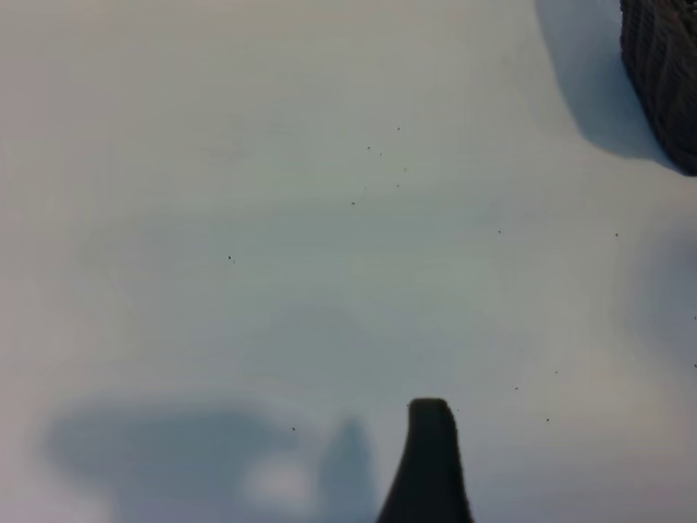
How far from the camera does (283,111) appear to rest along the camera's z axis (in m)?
0.43

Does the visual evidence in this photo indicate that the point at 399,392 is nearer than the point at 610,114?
Yes

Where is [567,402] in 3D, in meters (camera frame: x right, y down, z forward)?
(0.122, 0.089, 0.325)

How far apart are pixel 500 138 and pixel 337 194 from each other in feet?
0.44

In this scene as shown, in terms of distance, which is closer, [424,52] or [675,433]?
[675,433]

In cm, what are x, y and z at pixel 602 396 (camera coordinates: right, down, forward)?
(14.3, 8.6, 32.8)

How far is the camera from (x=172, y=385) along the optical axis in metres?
0.32

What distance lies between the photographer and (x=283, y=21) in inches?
19.01

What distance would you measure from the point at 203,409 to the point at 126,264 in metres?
0.11

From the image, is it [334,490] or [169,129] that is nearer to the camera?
[334,490]

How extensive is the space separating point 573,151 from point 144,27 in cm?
36.0

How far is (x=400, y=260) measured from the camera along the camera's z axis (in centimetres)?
36.9

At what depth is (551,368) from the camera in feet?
1.10

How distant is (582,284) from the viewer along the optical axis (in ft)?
1.19

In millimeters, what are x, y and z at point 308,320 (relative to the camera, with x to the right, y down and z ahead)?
(-29, 45, 346)

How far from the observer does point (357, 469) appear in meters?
0.30

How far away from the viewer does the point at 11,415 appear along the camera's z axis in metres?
0.31

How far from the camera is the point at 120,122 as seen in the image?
42.1 cm

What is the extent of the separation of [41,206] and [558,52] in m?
0.41

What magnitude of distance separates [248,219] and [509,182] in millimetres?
185

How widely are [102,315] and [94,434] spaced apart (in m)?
0.07
